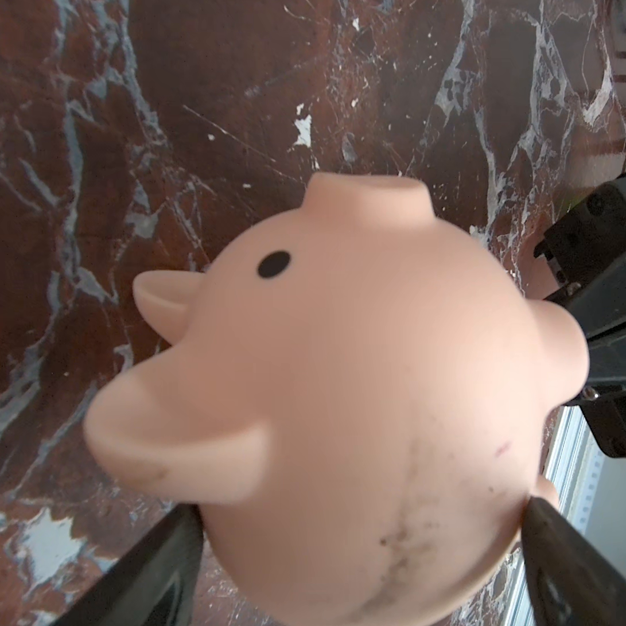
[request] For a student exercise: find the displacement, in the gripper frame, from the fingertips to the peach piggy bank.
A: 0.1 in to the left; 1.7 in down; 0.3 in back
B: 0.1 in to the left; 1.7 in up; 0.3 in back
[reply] B
